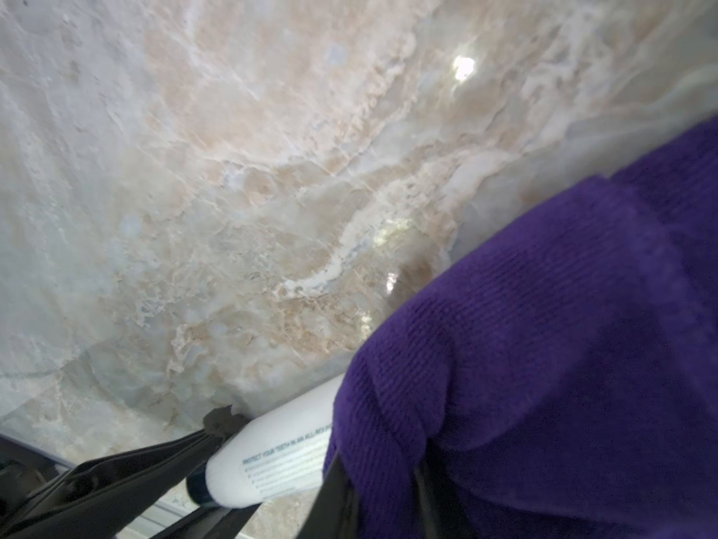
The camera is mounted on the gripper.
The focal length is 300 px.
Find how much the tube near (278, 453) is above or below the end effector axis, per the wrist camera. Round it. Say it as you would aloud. down by three centimetres
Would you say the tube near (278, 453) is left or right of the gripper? left
